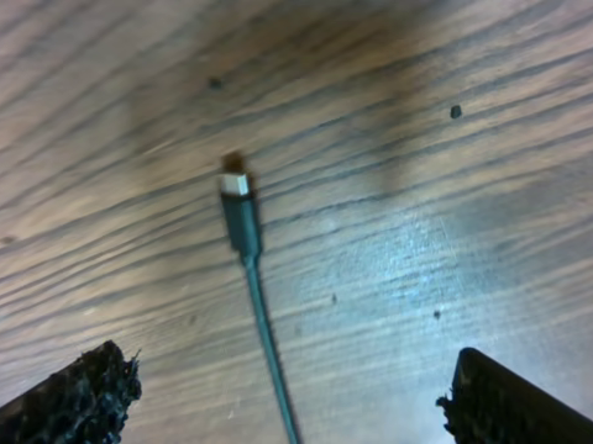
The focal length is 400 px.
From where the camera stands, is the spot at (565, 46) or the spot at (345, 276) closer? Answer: The spot at (565, 46)
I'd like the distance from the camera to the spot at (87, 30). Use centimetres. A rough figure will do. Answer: 11 centimetres
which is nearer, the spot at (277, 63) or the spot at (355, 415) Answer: The spot at (277, 63)
